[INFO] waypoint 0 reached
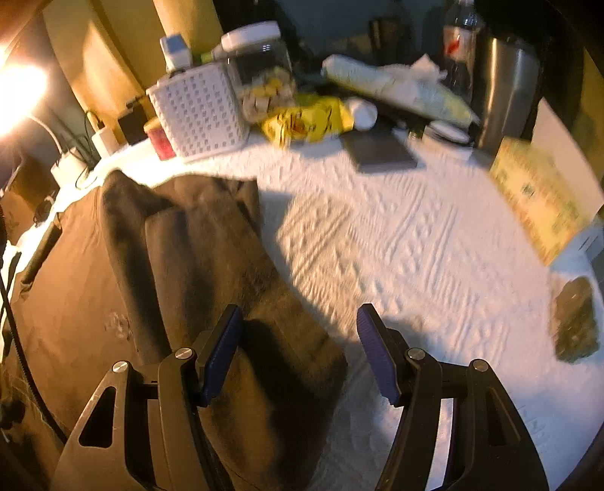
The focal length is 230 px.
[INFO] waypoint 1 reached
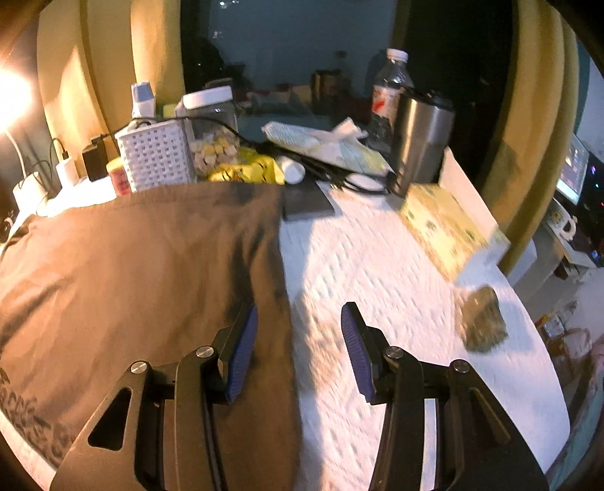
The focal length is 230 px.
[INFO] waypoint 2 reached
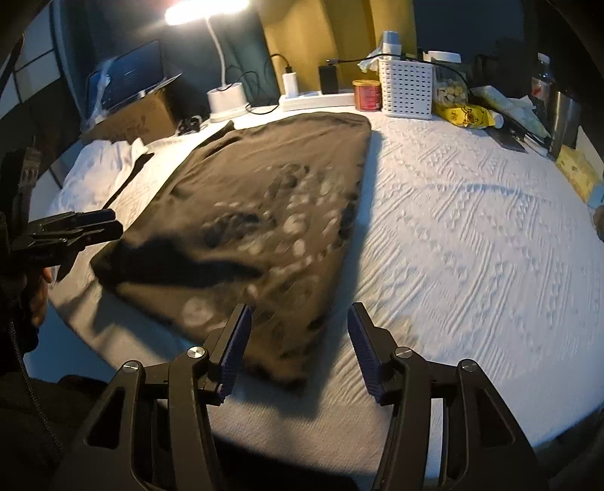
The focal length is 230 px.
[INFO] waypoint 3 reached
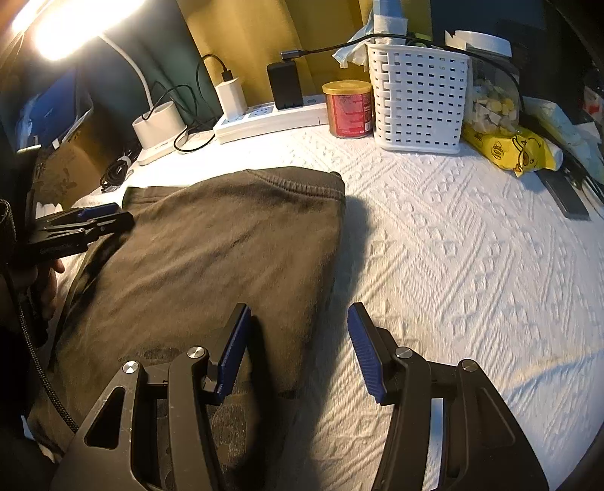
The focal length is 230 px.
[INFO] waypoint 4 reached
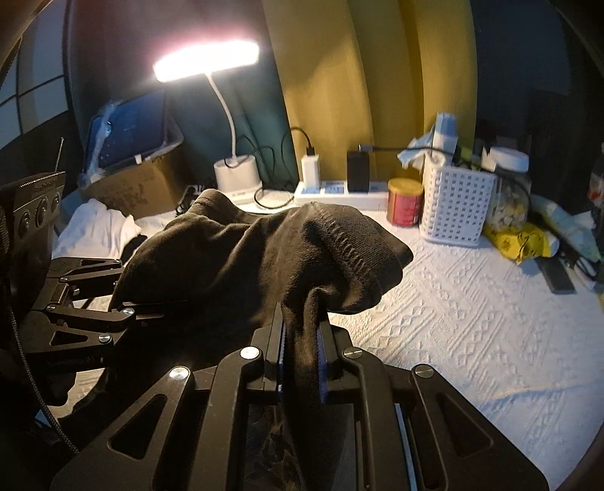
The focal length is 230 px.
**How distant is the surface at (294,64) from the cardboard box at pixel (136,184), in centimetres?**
39.2 centimetres.

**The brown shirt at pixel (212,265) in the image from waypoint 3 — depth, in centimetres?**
14.7 centimetres.

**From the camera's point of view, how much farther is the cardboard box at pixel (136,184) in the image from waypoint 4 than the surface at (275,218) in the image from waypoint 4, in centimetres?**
25.6 centimetres.

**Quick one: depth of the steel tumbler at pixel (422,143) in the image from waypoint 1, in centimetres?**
26.3 centimetres.

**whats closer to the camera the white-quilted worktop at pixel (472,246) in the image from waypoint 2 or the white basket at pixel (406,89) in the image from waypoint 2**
The white-quilted worktop.

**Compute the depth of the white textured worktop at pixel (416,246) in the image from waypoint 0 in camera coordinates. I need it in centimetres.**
14.7 centimetres.

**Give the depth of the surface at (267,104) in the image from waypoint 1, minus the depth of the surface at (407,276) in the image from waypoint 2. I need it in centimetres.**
37.2 centimetres.

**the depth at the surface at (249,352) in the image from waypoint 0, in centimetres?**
11.1 centimetres.

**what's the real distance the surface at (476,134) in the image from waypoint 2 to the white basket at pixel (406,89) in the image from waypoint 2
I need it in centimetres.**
15.4 centimetres.

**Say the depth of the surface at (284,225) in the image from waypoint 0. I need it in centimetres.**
17.4 centimetres.

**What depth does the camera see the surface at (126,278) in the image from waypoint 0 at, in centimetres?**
12.2 centimetres.

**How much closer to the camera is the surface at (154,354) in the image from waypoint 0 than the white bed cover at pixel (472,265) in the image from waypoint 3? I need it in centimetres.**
2.1 centimetres.

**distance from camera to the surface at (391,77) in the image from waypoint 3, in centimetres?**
15.5 centimetres.

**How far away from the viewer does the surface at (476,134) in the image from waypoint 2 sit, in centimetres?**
29.2 centimetres.

